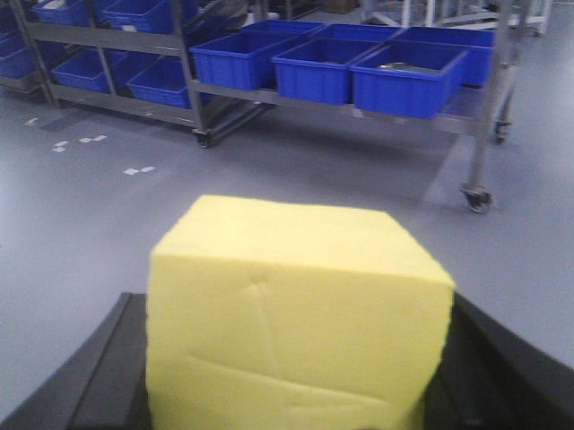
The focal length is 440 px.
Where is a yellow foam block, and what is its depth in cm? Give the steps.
Location: (298, 317)
Opposite edges: (148, 313), (449, 313)
Apparent size = 449 - 148 = 301 px
Actual size: about 5.6 cm
Depth = focal length * actual size / apparent size = 440 * 5.6 / 301 = 8.2 cm
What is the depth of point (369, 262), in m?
0.08
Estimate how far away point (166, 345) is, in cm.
8.5
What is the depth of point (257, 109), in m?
2.74
